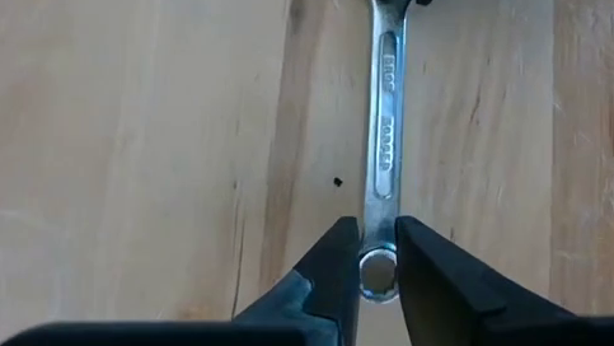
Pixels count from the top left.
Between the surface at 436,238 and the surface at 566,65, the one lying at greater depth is the surface at 566,65.
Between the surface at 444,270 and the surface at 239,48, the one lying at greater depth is the surface at 239,48.
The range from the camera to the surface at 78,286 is 11.3 centimetres.
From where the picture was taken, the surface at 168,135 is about 11.8 centimetres away.
